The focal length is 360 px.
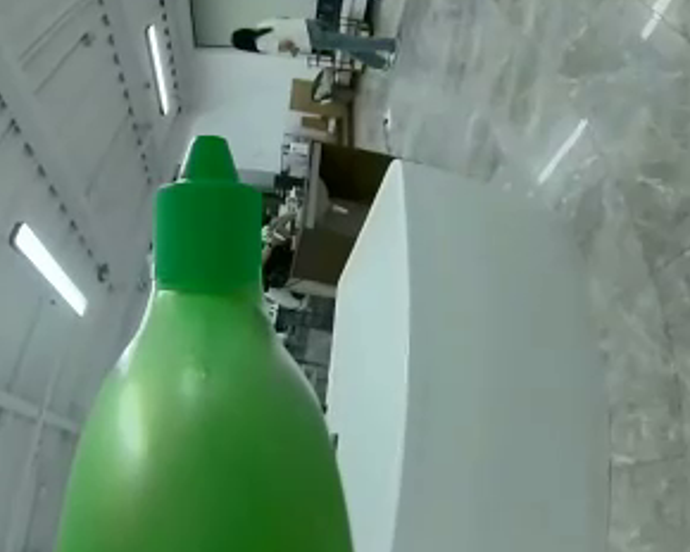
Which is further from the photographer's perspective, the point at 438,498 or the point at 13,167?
the point at 13,167

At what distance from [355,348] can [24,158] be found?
9.666 ft

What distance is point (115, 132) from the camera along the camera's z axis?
12.355 ft

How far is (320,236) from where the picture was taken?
2059 millimetres

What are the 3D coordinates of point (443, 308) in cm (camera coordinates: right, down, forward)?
(21.6, 6.5, 82.8)

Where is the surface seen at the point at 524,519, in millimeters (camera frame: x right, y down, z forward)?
(408, 457, 647)

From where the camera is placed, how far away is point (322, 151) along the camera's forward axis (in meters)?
2.448

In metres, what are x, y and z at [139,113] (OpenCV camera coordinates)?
(-2.484, -2.317, 4.262)

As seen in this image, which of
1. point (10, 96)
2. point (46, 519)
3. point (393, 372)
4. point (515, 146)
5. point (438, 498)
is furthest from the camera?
point (46, 519)

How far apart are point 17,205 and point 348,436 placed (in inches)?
116.93

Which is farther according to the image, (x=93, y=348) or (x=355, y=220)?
(x=93, y=348)

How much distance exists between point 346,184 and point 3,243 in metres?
2.588

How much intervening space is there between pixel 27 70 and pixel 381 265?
10.210 feet

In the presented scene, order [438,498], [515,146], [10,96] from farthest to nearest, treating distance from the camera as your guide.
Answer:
[10,96], [515,146], [438,498]

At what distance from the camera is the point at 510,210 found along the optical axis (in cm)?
108.4

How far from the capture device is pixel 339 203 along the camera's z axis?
99.92 inches

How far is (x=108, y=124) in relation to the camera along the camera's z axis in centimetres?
357.3

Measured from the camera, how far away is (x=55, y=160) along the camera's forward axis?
2.371 metres

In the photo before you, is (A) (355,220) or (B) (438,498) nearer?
(B) (438,498)

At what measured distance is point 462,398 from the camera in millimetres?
730

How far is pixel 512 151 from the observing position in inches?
61.78

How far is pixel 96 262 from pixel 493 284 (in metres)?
4.123

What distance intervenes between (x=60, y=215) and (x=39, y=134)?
92.0 centimetres
